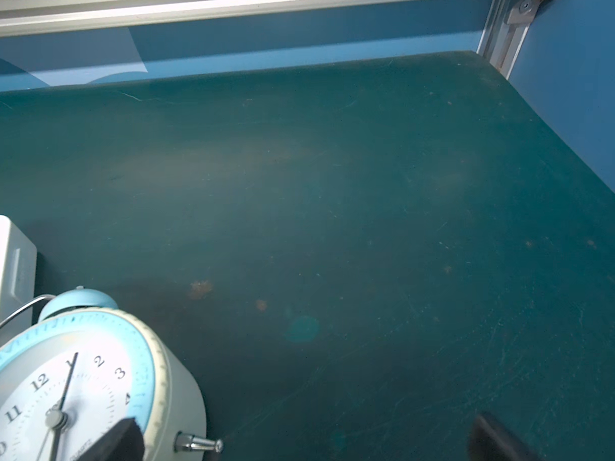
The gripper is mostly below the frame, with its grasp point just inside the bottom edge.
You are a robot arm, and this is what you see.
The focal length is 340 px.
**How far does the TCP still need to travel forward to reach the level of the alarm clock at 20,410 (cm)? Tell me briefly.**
2.9 cm forward.

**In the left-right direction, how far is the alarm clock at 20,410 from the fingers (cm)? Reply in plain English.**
10.5 cm left to line up with the alarm clock at 20,410.

